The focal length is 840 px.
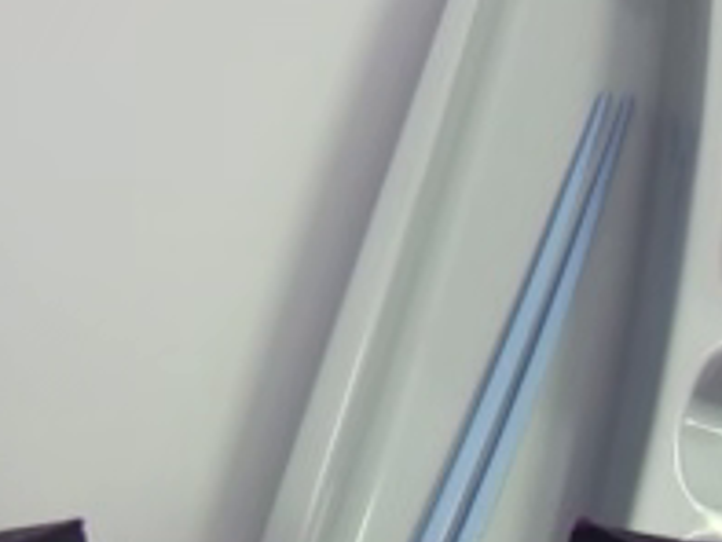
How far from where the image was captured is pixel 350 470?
21.4 centimetres

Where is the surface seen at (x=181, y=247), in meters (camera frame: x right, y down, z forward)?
(-0.058, -0.008, 0.264)

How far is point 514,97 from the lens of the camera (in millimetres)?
294

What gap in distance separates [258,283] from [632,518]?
133mm

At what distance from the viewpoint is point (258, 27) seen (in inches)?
12.22

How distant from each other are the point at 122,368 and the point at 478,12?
15.5 cm

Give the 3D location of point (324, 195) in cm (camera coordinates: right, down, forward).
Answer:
(-1.2, -2.5, 27.4)

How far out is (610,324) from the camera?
9.81 inches

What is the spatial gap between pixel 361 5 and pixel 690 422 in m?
0.198

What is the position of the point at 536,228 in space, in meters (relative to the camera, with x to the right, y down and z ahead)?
(0.057, -0.014, 0.268)

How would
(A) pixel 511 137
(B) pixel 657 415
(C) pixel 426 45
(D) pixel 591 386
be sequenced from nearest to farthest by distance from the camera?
(B) pixel 657 415
(D) pixel 591 386
(A) pixel 511 137
(C) pixel 426 45

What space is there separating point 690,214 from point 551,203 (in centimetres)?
6.4

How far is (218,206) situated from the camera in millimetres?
271

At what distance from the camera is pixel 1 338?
248 mm

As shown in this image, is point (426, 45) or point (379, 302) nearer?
point (379, 302)

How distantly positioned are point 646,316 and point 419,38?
142 millimetres

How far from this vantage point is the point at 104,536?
220 mm

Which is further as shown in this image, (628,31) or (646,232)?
(628,31)

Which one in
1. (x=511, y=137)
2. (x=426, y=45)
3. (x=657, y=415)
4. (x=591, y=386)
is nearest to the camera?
(x=657, y=415)

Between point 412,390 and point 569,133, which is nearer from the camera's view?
point 412,390

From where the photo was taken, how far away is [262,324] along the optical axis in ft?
0.826

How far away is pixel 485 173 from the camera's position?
0.911 ft

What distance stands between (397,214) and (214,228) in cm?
7.7
